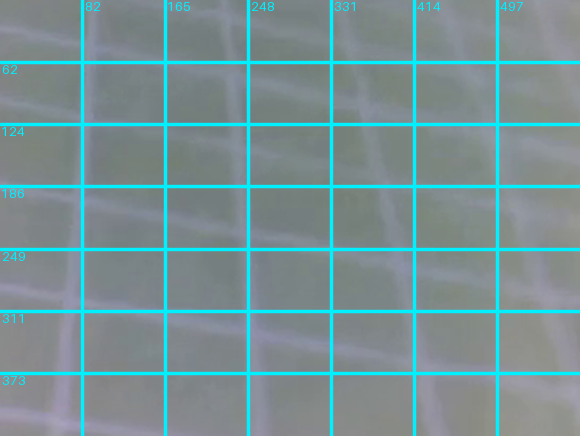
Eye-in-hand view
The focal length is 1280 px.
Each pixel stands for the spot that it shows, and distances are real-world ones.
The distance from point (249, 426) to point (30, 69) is 0.17m.
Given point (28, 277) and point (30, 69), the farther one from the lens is point (30, 69).
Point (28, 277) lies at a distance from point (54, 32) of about 0.14m.
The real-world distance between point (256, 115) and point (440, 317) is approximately 0.11m.
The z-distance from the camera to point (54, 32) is 0.46m.
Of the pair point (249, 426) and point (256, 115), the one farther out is point (256, 115).
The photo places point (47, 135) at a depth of 0.41m.
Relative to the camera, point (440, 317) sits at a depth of 0.39m.
